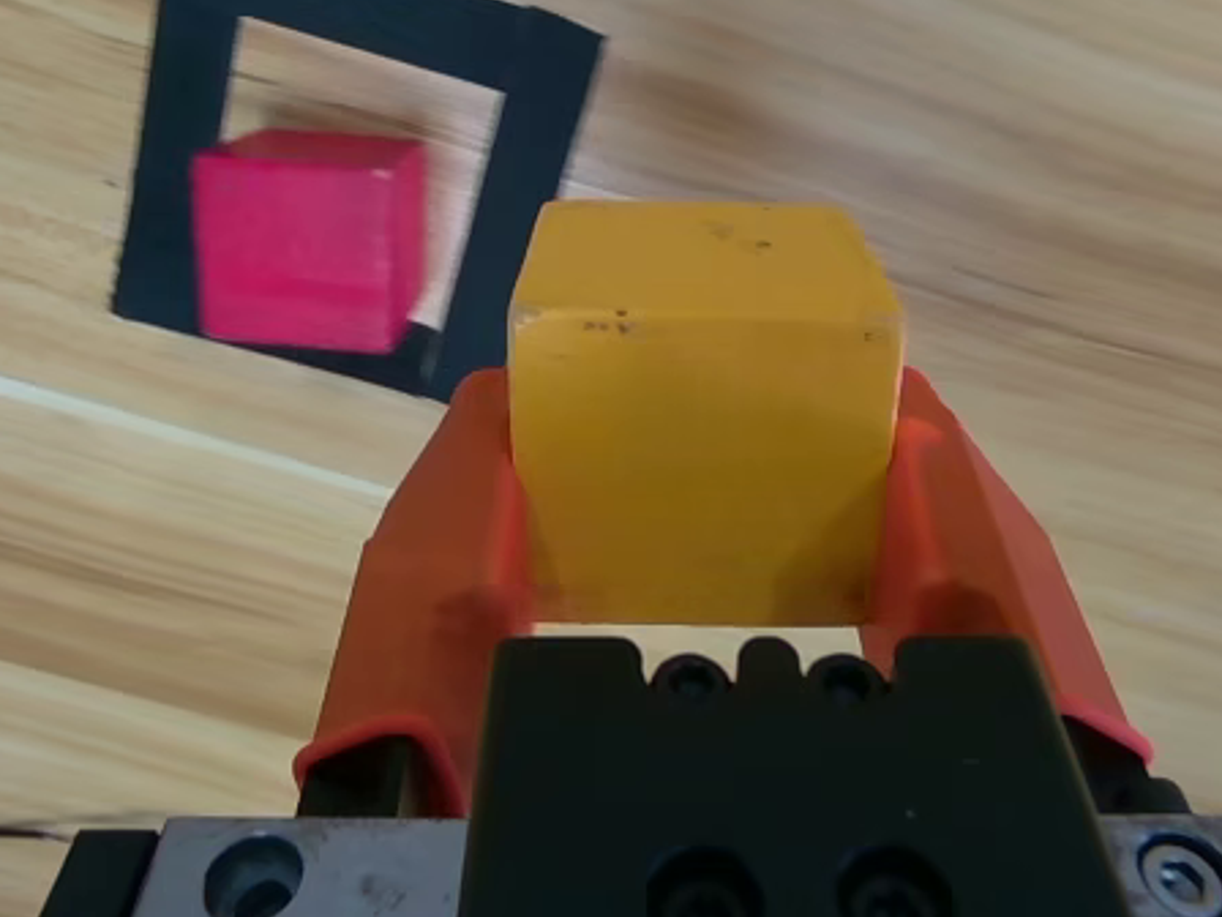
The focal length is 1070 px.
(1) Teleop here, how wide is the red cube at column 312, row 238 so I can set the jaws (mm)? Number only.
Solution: 53
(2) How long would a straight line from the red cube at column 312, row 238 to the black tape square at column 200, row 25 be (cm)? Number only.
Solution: 6.7
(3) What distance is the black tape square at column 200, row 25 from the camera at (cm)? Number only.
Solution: 24.8
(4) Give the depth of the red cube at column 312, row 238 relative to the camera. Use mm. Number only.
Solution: 224
